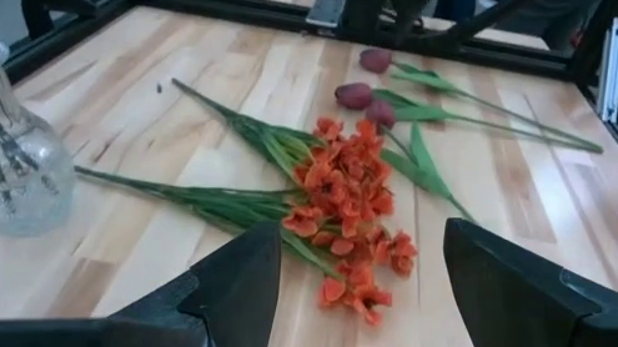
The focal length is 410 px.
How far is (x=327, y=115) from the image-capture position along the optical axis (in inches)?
18.84

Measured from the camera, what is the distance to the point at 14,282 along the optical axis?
0.923ft

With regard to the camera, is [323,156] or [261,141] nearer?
[323,156]

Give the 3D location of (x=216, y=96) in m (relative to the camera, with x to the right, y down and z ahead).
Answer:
(-0.109, -0.091, 0.483)

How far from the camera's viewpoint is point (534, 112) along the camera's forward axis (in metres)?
0.539

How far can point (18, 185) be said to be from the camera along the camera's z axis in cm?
28.1

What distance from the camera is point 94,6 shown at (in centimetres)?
56.5

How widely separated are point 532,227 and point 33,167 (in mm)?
413

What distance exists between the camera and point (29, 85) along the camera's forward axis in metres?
0.457

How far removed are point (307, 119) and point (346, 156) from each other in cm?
13.6

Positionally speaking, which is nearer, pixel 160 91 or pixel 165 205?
pixel 165 205

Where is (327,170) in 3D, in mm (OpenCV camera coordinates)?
(15, -3, 311)

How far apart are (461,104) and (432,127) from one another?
0.084m

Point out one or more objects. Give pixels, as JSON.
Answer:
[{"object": "orange sprays", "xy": [347, 177]}]

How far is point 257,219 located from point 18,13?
9.482ft

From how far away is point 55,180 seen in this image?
0.302 metres

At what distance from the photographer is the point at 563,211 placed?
0.394m

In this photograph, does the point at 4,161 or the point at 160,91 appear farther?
the point at 160,91
